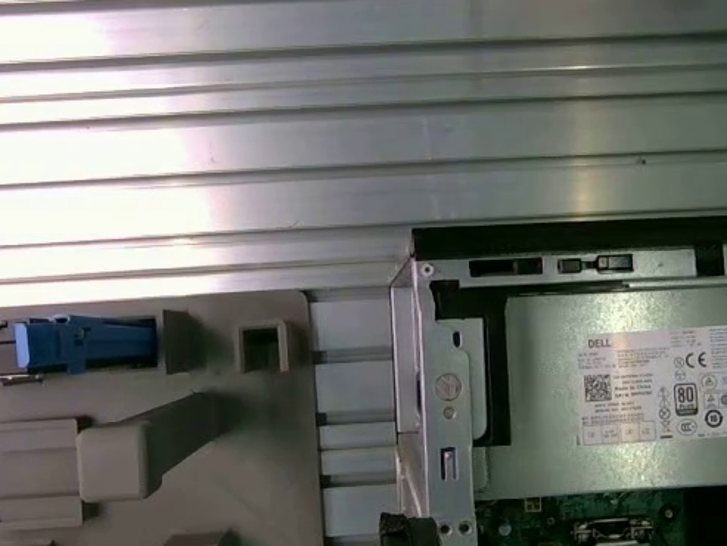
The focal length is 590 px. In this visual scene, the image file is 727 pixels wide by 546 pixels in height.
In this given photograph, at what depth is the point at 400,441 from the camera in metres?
0.348

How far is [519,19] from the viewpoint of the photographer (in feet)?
1.303

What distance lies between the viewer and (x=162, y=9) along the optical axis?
0.396 metres

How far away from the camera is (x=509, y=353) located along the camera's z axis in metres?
0.216

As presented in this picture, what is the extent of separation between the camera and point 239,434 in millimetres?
364

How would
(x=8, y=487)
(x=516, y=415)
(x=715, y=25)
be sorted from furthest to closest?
(x=715, y=25) > (x=8, y=487) > (x=516, y=415)

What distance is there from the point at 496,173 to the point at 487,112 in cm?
4.1

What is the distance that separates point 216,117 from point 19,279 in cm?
16.5

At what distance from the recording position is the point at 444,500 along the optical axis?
19.8 centimetres

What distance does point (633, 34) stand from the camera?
0.397m

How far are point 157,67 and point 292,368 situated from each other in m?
0.217

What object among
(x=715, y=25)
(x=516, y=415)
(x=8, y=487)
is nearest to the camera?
(x=516, y=415)

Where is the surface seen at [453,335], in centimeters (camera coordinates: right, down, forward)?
(3.2, 2.2, 20.4)

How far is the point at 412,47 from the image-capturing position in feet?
1.296

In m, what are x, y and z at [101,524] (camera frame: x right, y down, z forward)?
(-0.165, 0.158, 0.357)

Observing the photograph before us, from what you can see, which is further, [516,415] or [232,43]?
[232,43]

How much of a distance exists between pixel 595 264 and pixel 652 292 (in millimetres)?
29

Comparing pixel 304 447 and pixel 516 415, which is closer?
pixel 516 415

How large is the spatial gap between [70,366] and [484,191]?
10.42 inches

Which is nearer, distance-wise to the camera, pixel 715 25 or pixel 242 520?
pixel 242 520

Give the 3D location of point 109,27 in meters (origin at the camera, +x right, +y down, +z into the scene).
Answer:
(-0.167, -0.161, 0.395)

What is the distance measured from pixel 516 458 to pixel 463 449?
0.027m

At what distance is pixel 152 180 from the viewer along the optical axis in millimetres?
386
